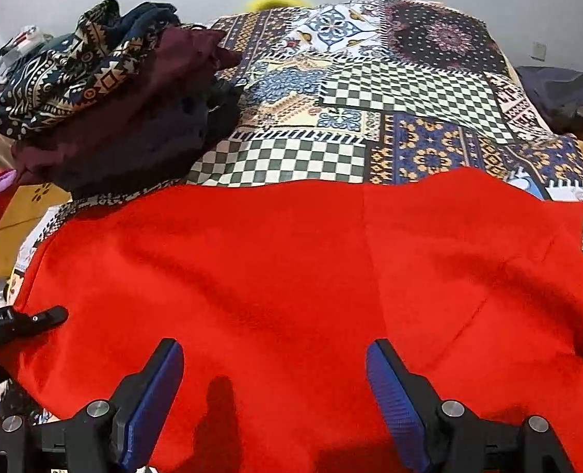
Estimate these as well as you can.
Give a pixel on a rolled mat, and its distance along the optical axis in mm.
I can't answer that: there isn't a rolled mat in the photo.

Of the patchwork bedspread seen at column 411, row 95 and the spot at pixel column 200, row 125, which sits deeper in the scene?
the patchwork bedspread seen at column 411, row 95

